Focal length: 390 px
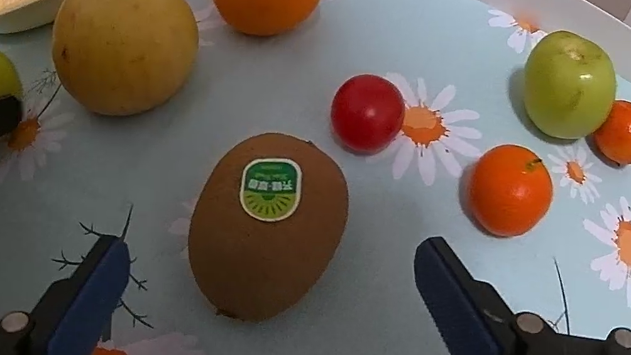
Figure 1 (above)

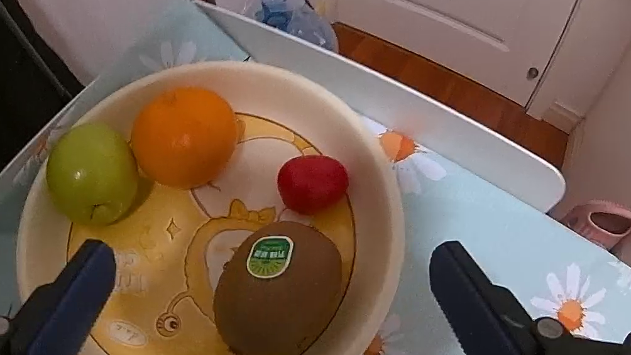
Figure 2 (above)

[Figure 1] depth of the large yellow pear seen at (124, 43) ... 145 mm
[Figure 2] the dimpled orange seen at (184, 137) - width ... 55 mm
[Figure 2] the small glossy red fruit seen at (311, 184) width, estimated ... 35 mm
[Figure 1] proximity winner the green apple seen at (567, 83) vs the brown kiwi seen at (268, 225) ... The brown kiwi
